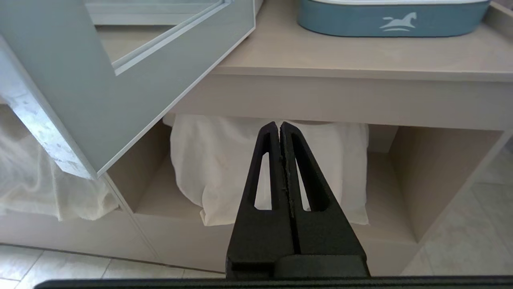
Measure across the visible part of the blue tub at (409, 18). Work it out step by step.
True size: about 31.1 cm
Opposite edges: (298, 18), (481, 18)
Size in the image = 481 - 298 = 183 px
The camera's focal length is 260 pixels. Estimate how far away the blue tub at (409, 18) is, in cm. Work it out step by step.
Distance = focal length * true size / size in the image = 260 * 31.1 / 183 = 44.2 cm
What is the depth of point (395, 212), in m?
0.77
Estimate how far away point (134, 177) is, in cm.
79.2
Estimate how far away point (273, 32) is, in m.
0.49
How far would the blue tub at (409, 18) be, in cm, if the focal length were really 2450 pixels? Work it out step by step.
Distance = focal length * true size / size in the image = 2450 * 31.1 / 183 = 416.4 cm
